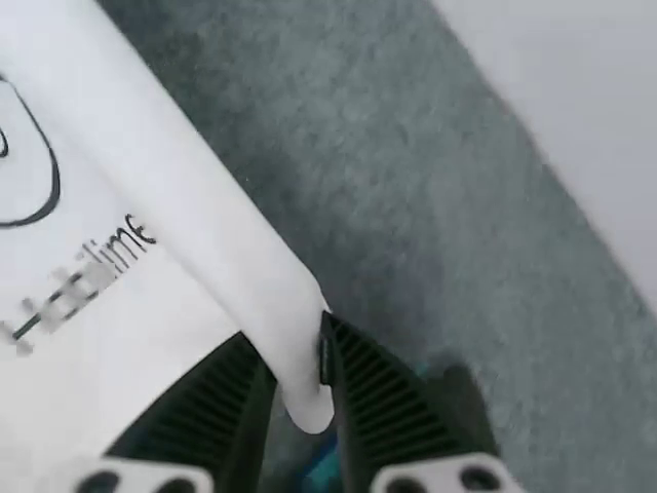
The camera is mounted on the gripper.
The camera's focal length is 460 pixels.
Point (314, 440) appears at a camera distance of 10.6 in.
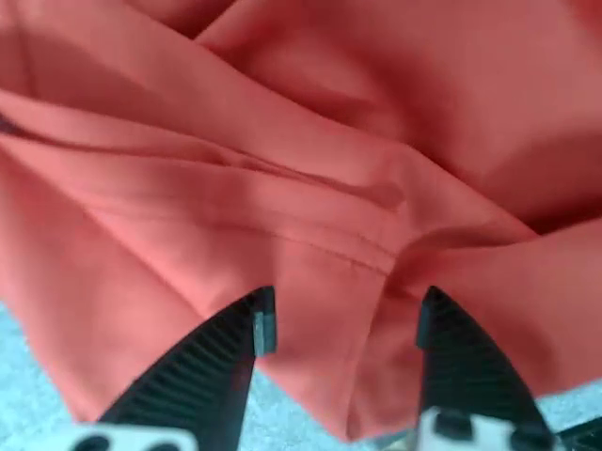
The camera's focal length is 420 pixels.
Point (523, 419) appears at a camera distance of 3.0 in.
